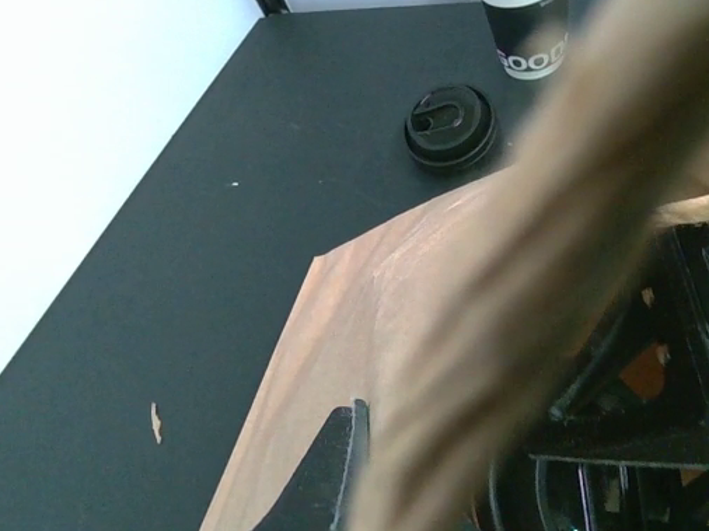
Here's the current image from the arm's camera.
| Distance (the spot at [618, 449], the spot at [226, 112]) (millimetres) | 665 |
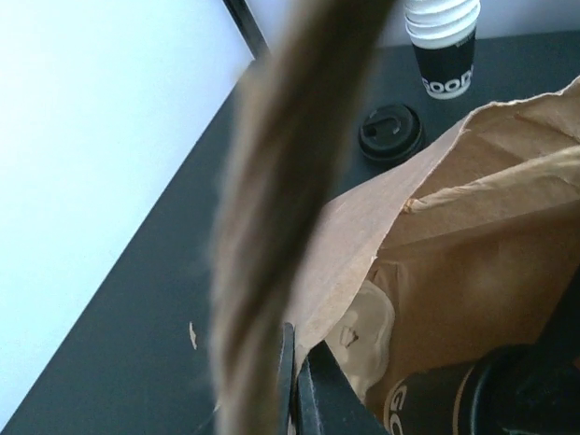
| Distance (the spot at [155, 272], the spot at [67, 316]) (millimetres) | 170 |
